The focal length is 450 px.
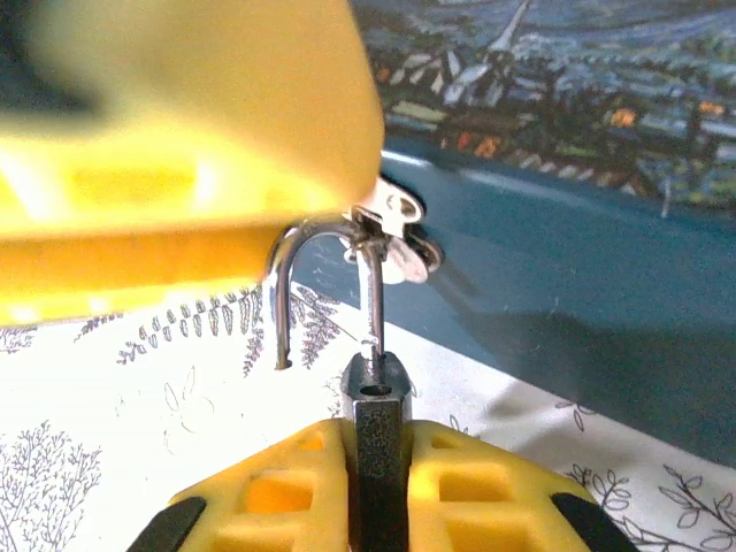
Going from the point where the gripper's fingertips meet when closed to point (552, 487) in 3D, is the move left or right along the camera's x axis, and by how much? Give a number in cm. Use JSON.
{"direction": "right", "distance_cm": 2.5}

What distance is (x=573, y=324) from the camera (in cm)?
8.2

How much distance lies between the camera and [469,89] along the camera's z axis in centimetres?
6.6

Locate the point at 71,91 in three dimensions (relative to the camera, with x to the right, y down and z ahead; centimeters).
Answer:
(-2.3, -1.4, 3.4)

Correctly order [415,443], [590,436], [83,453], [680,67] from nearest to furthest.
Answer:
[680,67]
[415,443]
[590,436]
[83,453]

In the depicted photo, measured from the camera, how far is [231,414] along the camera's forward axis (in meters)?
0.127

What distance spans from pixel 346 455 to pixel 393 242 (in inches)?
1.57

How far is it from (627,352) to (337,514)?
57 millimetres

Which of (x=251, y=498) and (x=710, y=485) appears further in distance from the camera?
(x=710, y=485)

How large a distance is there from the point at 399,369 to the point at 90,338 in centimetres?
12.0

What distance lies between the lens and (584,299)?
0.073m

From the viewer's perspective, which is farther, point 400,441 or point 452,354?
point 452,354

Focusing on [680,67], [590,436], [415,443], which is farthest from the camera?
[590,436]

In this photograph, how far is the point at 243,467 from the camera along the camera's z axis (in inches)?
2.86

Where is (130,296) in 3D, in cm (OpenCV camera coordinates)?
(-3.9, 0.3, 7.2)

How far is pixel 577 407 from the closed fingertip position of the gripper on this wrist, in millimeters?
52

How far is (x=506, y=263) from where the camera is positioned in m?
0.078

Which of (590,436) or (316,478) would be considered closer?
(316,478)

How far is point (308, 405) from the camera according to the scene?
12.4 centimetres

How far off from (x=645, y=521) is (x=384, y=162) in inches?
3.71

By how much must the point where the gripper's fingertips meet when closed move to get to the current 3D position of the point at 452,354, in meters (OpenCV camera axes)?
(0.021, -0.014, 0.030)

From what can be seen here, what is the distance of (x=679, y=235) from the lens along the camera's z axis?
5.0cm

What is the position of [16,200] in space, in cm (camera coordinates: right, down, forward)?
(-2.8, -0.6, 3.5)

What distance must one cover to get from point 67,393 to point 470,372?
0.125m

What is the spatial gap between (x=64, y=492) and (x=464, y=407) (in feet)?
0.370

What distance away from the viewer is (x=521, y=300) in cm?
8.5

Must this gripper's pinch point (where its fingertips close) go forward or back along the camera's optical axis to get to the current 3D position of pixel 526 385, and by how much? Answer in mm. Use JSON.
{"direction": "forward", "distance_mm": 22}
